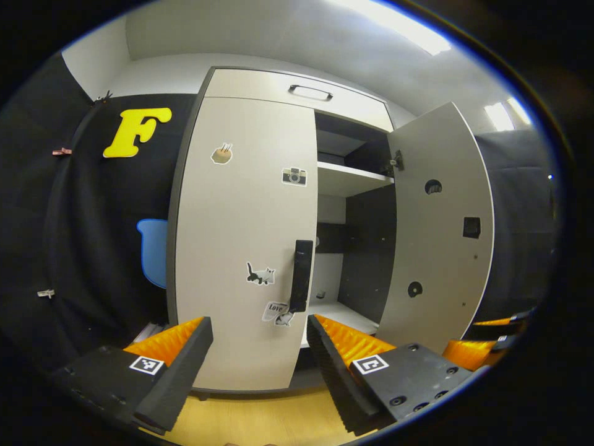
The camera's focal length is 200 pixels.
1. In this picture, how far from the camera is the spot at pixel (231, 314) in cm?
31.4
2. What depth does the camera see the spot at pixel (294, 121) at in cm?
38.2
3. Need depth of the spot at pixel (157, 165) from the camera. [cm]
62.1
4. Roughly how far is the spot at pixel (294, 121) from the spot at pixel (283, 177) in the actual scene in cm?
15.7
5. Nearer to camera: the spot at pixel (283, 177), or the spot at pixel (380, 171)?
spot at pixel (283, 177)
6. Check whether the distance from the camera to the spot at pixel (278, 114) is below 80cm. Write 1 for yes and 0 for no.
1
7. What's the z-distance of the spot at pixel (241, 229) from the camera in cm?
32.9
